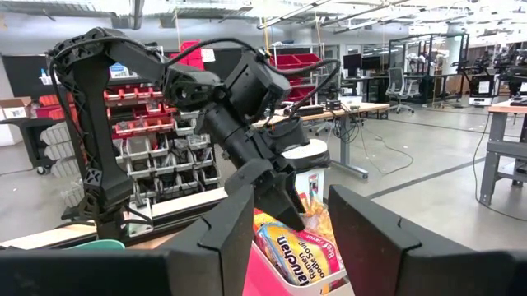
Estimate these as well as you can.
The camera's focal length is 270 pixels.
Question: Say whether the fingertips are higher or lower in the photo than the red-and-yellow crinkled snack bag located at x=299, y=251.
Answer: higher

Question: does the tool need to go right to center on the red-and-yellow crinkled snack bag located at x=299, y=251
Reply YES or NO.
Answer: YES

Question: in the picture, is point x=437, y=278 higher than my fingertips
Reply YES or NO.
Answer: NO

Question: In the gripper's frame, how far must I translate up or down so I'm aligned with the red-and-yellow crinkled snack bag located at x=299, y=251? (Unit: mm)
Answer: down: 198 millimeters

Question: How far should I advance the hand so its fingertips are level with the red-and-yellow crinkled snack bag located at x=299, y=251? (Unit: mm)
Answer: approximately 190 millimeters

